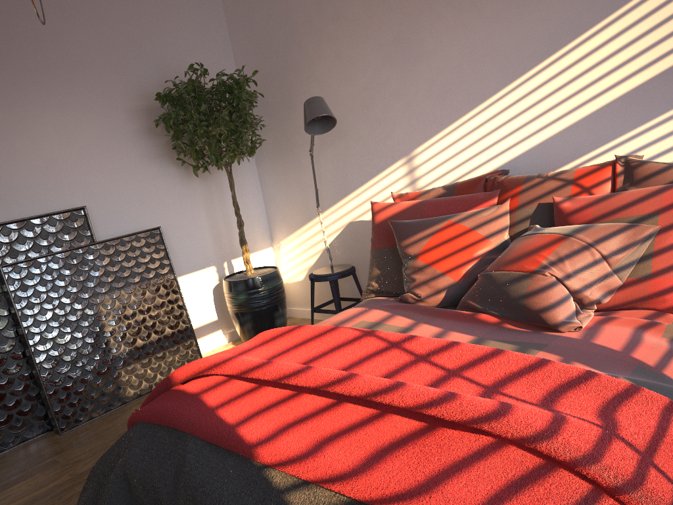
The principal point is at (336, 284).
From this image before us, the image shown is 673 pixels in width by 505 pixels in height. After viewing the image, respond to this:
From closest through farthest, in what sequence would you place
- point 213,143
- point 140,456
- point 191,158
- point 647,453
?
point 647,453, point 140,456, point 213,143, point 191,158

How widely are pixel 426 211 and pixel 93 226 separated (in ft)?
7.08

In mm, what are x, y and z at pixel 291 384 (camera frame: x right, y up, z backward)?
(-146, -323, -1885)

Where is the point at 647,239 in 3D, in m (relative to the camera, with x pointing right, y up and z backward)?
(1.18, 0.17, -2.21)

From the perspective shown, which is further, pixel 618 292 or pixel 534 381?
pixel 618 292

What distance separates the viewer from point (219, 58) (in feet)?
14.6

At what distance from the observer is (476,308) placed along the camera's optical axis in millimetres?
2450

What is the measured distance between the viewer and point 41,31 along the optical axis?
3.51 m

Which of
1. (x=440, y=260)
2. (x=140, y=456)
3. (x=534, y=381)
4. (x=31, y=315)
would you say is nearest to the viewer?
(x=534, y=381)

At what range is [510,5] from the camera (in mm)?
3032

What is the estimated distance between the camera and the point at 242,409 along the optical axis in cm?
195

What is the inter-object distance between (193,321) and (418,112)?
86.3 inches

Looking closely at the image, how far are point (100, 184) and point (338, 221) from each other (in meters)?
1.64

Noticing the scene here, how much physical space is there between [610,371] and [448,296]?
39.0 inches

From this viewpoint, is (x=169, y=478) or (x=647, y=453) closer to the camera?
(x=647, y=453)

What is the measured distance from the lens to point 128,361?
3.69m

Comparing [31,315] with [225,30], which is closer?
[31,315]

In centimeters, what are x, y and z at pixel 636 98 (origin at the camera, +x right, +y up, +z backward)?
(143, 88, -277)

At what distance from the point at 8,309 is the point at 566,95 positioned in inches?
128

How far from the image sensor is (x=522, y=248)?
2388 mm

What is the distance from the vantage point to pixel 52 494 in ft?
8.84

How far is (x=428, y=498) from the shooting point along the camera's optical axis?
1314 millimetres

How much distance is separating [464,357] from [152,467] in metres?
1.12
